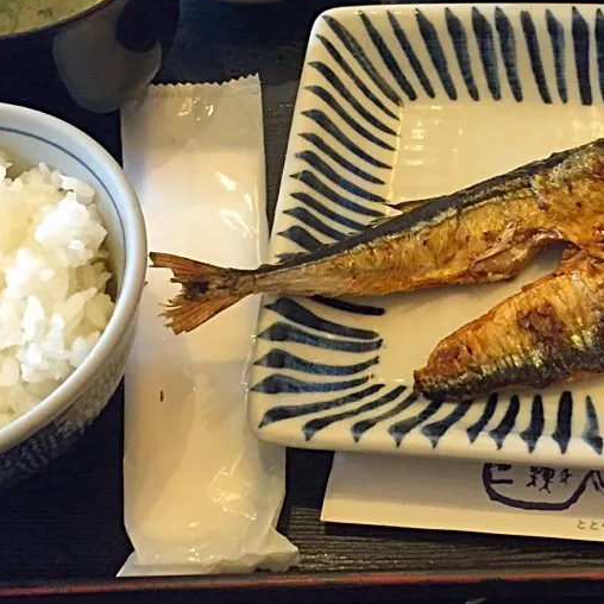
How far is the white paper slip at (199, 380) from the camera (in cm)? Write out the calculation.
Opposite edges: (167, 86), (208, 576)
True span ≈ 15.9 cm
Span in pixels = √((208 - 167)² + (576 - 86)²) = 492 px
Focal length ≈ 1340 px
Distance = focal length × true span / span in pixels = 1340 × 15.9 / 492 = 43.3 cm
